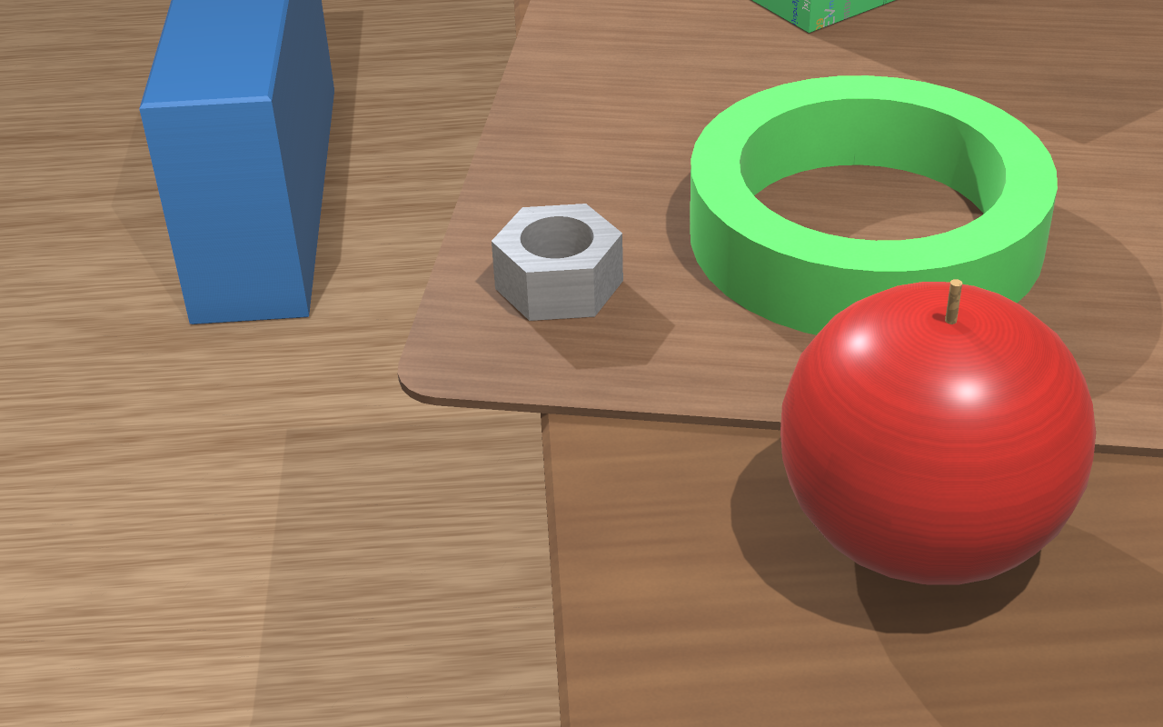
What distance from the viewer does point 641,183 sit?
0.51m

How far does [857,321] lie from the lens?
0.36 meters

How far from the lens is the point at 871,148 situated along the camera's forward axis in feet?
1.66

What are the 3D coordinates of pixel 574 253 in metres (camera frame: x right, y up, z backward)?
(-0.002, 0.032, -0.470)

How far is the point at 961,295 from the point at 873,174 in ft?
0.51

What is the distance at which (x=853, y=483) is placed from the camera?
34.4cm

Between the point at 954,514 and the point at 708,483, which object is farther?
the point at 708,483

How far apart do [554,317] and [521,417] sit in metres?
1.24

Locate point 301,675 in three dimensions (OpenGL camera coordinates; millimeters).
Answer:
(-249, -277, -1433)

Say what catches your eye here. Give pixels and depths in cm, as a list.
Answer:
- nut (558, 277): 44.4 cm

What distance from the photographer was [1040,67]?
55.4 centimetres

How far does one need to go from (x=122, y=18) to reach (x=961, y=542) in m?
2.29

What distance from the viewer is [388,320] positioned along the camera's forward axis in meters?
1.83

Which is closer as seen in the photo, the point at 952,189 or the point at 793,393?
the point at 793,393

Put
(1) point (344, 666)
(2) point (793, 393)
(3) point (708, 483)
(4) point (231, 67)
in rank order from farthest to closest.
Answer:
1. (4) point (231, 67)
2. (1) point (344, 666)
3. (3) point (708, 483)
4. (2) point (793, 393)

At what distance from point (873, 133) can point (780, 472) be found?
144 millimetres

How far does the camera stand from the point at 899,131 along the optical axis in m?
0.50

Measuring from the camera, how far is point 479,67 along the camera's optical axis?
2277 mm
